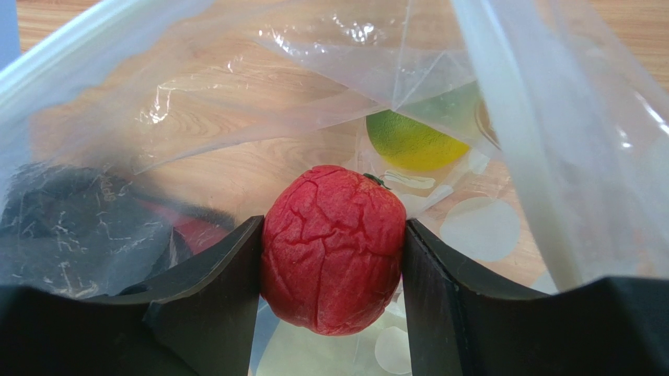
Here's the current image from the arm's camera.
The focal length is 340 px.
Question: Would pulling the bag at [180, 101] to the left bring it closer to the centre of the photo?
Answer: no

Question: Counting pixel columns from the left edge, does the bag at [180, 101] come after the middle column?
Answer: no

